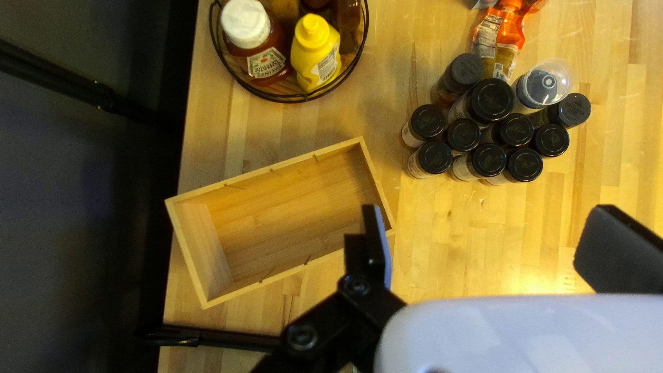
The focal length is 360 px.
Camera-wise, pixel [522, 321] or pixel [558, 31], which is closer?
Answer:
Pixel [522, 321].
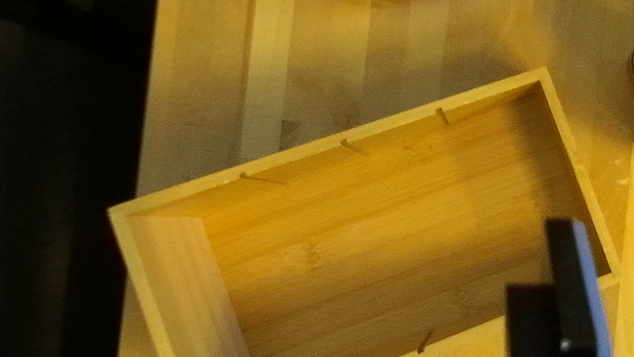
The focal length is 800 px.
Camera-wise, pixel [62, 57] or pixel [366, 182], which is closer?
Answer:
Pixel [366, 182].
